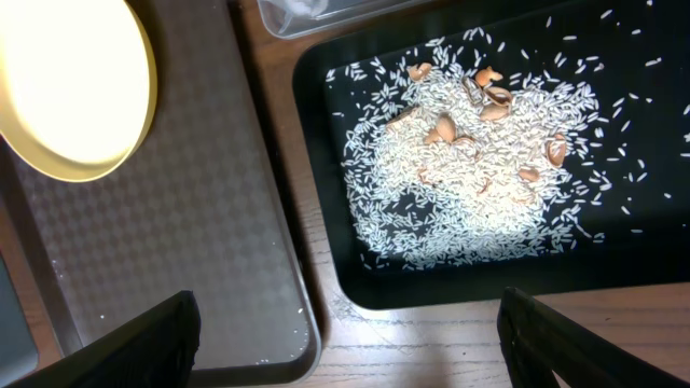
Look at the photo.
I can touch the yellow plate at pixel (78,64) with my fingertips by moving 24.0 cm left, 4.7 cm up and 25.9 cm forward.
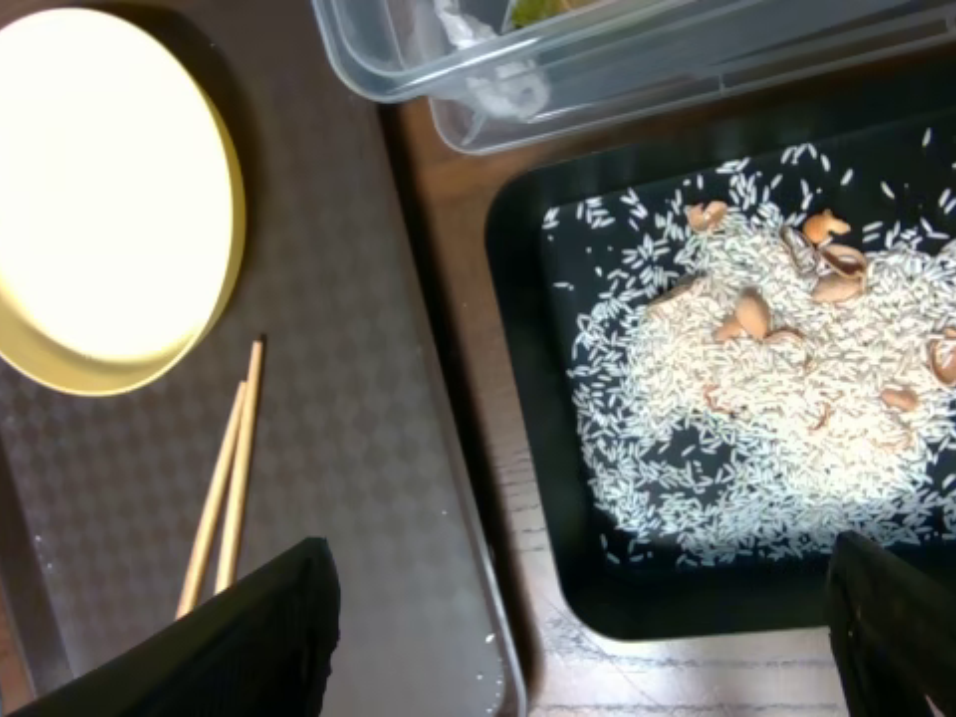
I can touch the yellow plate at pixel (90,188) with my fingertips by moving 25.0 cm left, 1.2 cm up and 26.4 cm forward.
